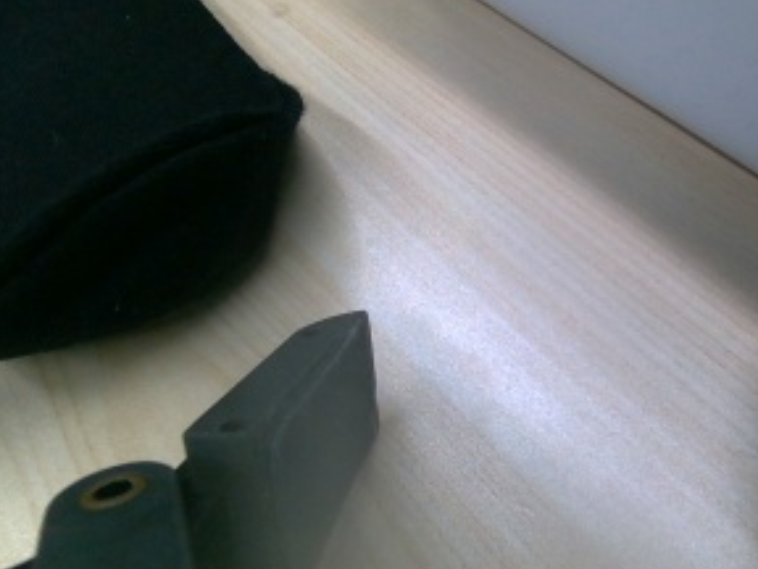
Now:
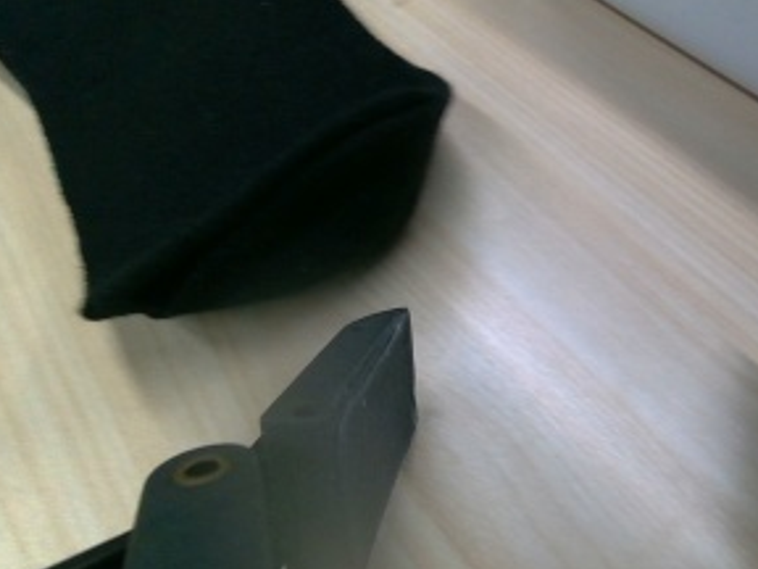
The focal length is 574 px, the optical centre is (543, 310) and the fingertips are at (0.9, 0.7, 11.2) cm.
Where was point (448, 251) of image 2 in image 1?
[308, 276]
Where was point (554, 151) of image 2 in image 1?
[427, 165]
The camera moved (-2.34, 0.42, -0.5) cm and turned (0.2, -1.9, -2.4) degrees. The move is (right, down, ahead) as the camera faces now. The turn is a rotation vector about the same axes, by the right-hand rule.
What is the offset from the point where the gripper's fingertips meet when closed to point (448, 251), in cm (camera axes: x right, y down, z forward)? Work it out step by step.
In image 1: (308, 276)
Lens distortion: small
With the camera's turn undone = (308, 276) rotated by (-0.2, 1.9, 2.4) degrees = (332, 269)
Disparity in x = 332 - 448 = -116 px
Pixels from centre = 332 - 543 = -211 px
Depth = (focal length · move right - pixels from centre · move ahead) / disparity = (574 · (-2.34) - (-211) · (-0.5)) / (-116) = (-1343.16 - 105.5) / (-116) = -1448.66 / (-116) = 12.5 cm
Right of the camera = (x - centre x) · depth / focal length = (448 - 543) · 12.5 / 574 = -2.1 cm
Down from the camera = (y - centre y) · depth / focal length = (251 - 310) · 12.5 / 574 = -1.3 cm
From the fingertips = (right, down, depth) - fingertips = (-2.1, -1.3, 12.5) - (0.9, 0.7, 11.2) = (-3.0, -2.0, 1.3) cm
Would the fingertips close on that exact spot? no
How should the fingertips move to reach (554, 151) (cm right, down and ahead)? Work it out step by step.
In image 1: (427, 165)
Lens distortion: small
With the camera's turn undone = (427, 165) rotated by (-0.2, 1.9, 2.4) degrees = (453, 164)
Disparity in x = 453 - 554 = -101 px
Pixels from centre = 453 - 543 = -90 px
Depth = (focal length · move right - pixels from centre · move ahead) / disparity = (574 · (-2.34) - (-90) · (-0.5)) / (-101) = (-1343.16 - 45) / (-101) = -1388.16 / (-101) = 13.7 cm
Right of the camera = (x - centre x) · depth / focal length = (554 - 543) · 13.7 / 574 = 0.3 cm
Down from the camera = (y - centre y) · depth / focal length = (151 - 310) · 13.7 / 574 = -3.8 cm
From the fingertips = (right, down, depth) - fingertips = (0.3, -3.8, 13.7) - (0.9, 0.7, 11.2) = (-0.6, -4.5, 2.5) cm
Would the fingertips close on that exact spot? no
